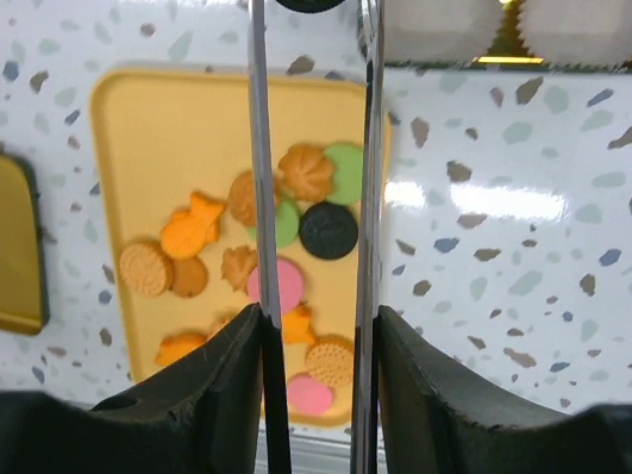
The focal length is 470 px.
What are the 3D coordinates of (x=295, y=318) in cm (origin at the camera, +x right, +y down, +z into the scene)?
(-1.7, 6.7, 38.3)

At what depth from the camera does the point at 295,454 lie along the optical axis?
46.7 centimetres

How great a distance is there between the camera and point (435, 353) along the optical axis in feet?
0.33

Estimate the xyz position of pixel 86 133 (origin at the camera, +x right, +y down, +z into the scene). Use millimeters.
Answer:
(-179, -80, 369)

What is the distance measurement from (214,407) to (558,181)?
1.062ft

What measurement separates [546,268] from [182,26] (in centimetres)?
31.8

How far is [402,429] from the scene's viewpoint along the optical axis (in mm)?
92

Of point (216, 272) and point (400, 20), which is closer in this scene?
point (400, 20)

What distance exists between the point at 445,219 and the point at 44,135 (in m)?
0.32

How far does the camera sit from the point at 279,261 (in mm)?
374

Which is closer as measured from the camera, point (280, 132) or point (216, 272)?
point (280, 132)

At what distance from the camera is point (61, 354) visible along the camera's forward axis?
463 millimetres

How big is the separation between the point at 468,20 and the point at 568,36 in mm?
61

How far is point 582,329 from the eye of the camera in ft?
1.21

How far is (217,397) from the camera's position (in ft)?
0.25

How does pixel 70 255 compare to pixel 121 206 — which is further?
pixel 70 255

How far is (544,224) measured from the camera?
341mm
